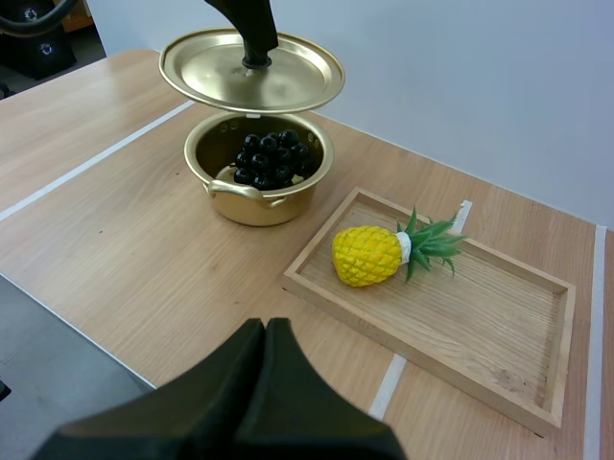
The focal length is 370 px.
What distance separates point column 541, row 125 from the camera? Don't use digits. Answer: four hundred forty-eight millimetres
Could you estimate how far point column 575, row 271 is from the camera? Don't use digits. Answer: four hundred thirty millimetres
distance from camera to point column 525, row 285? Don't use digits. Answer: four hundred one millimetres
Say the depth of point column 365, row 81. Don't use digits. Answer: five hundred thirty-one millimetres
